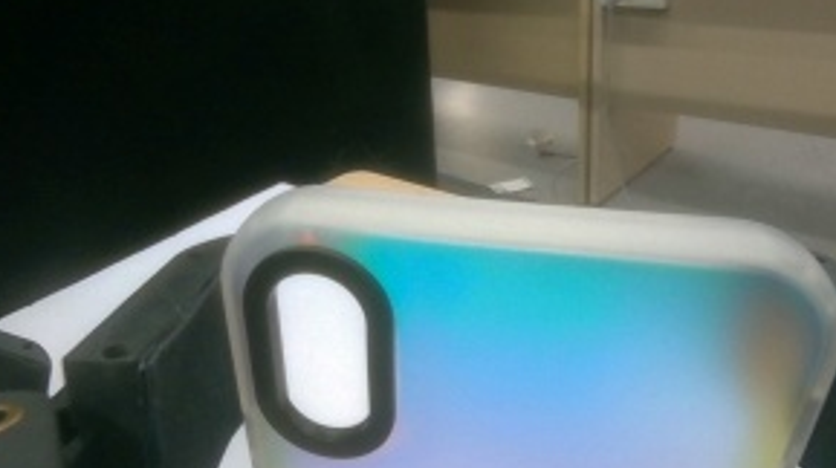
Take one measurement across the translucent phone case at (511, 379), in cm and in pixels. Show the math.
Physical span: about 6.8 cm
Opposite edges: (238, 379), (831, 379)
Span in the image = 831 - 238 = 593 px
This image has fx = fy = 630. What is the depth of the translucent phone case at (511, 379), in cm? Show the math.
Depth = focal length * physical span / span in the image = 630 * 6.8 / 593 = 7.2 cm
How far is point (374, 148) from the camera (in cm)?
159.1
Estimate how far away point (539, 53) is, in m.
1.770
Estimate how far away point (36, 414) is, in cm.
6.4
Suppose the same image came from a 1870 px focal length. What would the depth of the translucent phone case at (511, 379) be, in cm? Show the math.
Depth = focal length * physical span / span in the image = 1870 * 6.8 / 593 = 21.4 cm
